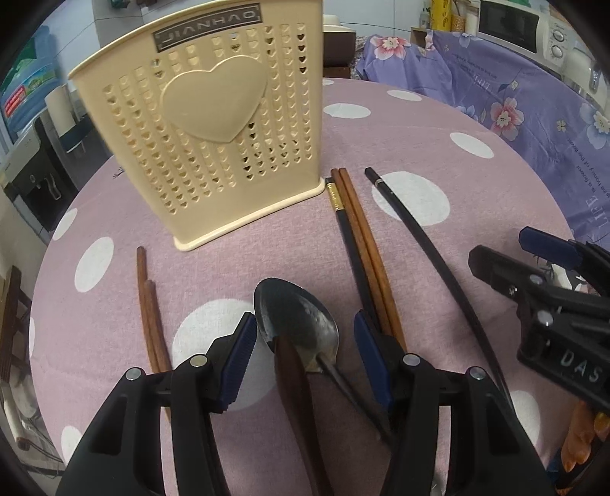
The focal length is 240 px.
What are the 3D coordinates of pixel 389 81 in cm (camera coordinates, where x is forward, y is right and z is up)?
(54.1, 26.0, 54.0)

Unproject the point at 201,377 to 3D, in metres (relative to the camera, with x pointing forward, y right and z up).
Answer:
(0.067, -0.036, -0.041)

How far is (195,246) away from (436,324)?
0.176 m

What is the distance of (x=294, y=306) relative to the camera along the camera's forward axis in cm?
11.4

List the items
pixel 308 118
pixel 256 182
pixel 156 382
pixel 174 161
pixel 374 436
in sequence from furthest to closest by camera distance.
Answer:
1. pixel 256 182
2. pixel 308 118
3. pixel 174 161
4. pixel 374 436
5. pixel 156 382

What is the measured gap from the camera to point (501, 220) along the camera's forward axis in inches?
6.34

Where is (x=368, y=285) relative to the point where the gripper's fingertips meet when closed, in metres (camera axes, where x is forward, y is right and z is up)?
(0.004, 0.037, 0.017)

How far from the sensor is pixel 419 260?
0.481 feet

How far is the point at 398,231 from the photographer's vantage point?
0.162 metres

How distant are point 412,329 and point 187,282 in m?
0.151

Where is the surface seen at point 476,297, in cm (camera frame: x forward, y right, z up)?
(12.6, 11.6, -2.8)

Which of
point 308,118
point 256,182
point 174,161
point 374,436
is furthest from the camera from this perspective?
point 256,182

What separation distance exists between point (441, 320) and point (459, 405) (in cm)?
7.6

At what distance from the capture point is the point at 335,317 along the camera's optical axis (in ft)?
0.427

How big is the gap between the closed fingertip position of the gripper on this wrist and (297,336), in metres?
0.023

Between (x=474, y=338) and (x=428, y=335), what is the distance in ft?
0.114

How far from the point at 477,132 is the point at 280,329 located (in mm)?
409

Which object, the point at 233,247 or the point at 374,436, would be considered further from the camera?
the point at 233,247

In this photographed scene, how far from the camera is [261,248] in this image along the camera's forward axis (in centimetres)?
16.2

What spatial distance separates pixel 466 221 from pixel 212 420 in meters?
0.233

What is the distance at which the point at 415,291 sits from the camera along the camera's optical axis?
5.29 inches

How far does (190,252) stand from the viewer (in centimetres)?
16.6

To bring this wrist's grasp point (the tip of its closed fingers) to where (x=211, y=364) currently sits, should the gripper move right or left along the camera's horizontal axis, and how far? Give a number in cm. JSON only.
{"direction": "left", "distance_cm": 3.4}

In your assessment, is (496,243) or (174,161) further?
(496,243)

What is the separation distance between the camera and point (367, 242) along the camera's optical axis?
0.497 feet

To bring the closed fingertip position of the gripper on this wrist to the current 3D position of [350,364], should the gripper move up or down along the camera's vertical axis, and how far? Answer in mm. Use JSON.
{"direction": "down", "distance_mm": 23}

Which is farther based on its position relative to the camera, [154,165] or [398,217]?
[398,217]
